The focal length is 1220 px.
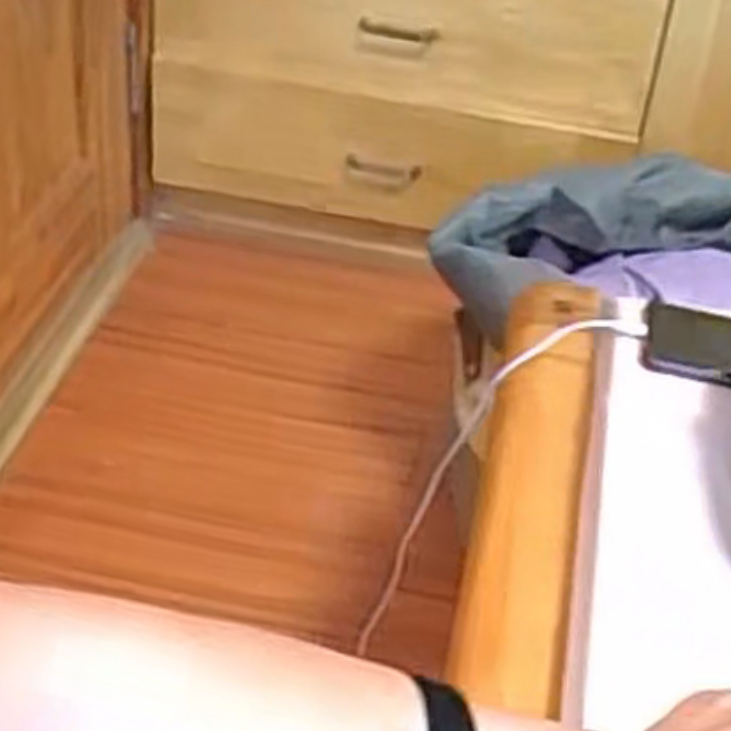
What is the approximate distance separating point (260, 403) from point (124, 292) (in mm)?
273

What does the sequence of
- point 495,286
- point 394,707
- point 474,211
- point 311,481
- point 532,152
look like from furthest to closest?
1. point 532,152
2. point 311,481
3. point 474,211
4. point 495,286
5. point 394,707

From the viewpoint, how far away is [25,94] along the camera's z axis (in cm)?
137.5

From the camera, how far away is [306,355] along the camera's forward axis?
5.409ft

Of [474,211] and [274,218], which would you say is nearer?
[474,211]

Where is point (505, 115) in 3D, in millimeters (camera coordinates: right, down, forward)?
(188, -336, 1614)

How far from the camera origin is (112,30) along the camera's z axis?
1.558 metres

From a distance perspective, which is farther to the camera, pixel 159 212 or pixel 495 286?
pixel 159 212

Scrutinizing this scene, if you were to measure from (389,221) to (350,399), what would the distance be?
0.319 m

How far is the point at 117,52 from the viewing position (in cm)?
158.4

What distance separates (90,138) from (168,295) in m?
0.237

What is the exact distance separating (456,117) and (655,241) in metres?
0.348

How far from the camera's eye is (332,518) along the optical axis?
1.451 m

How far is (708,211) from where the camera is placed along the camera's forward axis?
140.5 centimetres

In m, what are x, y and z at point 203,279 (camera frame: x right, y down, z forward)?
(-0.223, -0.120, 1.702)

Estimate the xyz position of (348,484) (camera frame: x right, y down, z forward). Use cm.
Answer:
(-1.9, 14.1, 148.0)

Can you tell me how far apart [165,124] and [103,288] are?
257mm

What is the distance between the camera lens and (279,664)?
438mm

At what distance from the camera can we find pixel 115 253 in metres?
1.696

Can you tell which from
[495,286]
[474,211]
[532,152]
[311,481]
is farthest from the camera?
[532,152]

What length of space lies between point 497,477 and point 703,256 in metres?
0.672

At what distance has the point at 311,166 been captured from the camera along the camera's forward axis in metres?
1.717

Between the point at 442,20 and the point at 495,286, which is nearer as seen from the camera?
the point at 495,286
